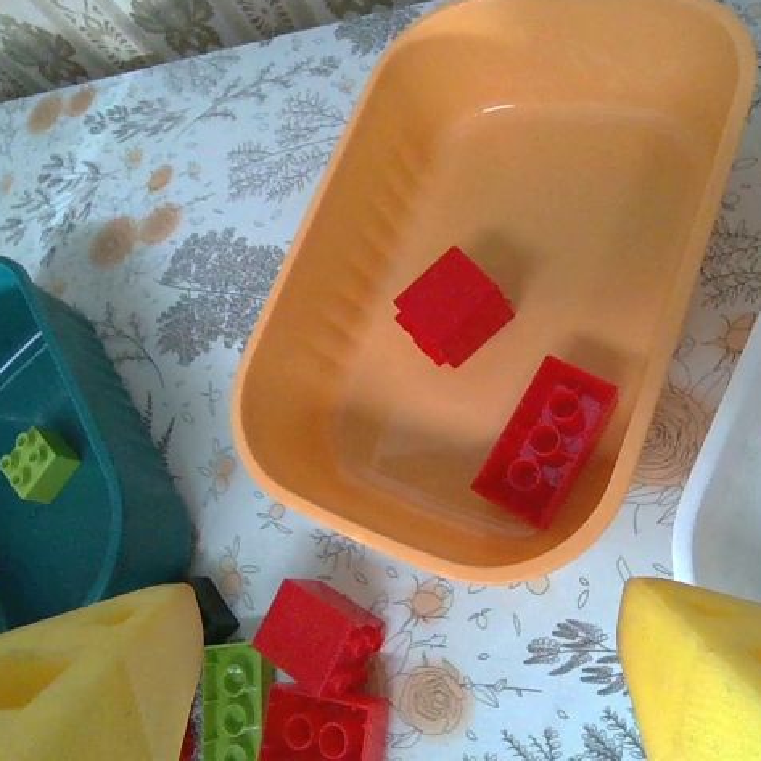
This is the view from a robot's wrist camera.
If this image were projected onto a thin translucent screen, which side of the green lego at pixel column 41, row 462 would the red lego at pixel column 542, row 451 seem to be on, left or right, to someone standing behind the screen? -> left
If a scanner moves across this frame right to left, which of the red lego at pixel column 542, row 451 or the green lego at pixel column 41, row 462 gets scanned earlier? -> the red lego
